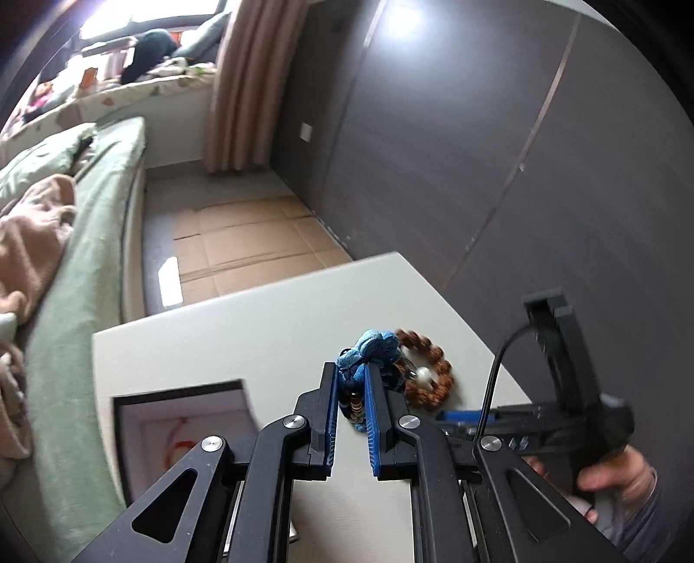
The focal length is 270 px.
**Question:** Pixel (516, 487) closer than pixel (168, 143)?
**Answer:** Yes.

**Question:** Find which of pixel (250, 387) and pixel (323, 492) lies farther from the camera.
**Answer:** Pixel (250, 387), it's more distant.

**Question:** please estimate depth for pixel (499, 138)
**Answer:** Maybe 489 mm.

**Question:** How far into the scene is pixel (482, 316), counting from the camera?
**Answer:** Roughly 683 mm.

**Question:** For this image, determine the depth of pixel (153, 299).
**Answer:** I'd estimate 710 mm.

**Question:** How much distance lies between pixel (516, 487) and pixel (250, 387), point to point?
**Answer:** About 217 mm, straight-line.

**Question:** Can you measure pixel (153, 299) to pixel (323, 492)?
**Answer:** 839 mm or so.

